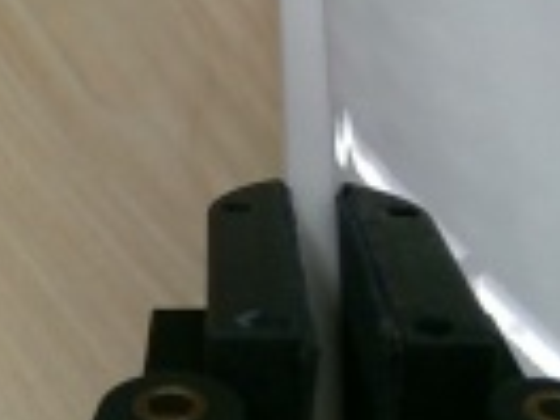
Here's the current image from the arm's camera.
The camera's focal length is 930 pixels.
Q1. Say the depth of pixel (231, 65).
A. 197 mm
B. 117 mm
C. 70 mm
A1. A

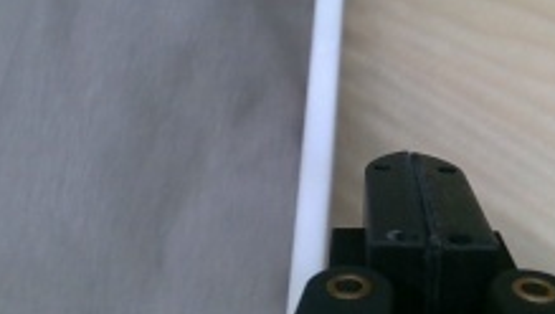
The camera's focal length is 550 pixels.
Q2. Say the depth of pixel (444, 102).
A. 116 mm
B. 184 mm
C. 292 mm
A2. B

